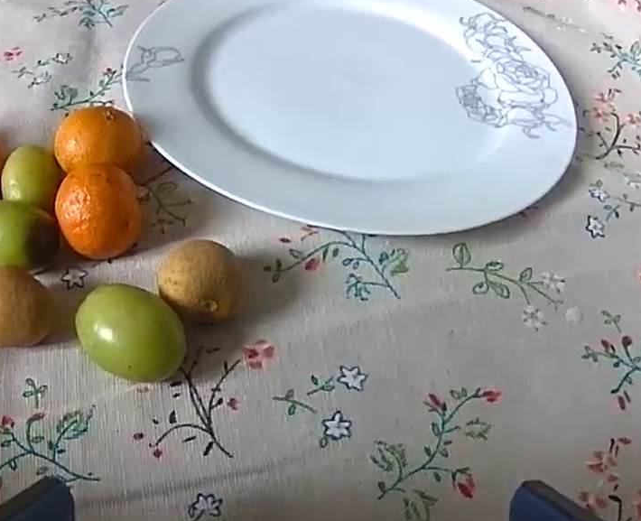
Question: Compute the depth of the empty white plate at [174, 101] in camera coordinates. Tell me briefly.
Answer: Roughly 273mm.

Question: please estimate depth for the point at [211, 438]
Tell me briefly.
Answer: 192mm from the camera.

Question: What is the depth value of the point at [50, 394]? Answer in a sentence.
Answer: It's about 195mm away.

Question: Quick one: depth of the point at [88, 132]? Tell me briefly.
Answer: About 236mm.

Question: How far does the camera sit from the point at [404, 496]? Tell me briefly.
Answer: Close to 185mm.

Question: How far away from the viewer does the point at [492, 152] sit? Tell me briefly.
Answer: 280mm.

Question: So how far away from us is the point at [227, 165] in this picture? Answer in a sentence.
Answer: The depth is 248mm.

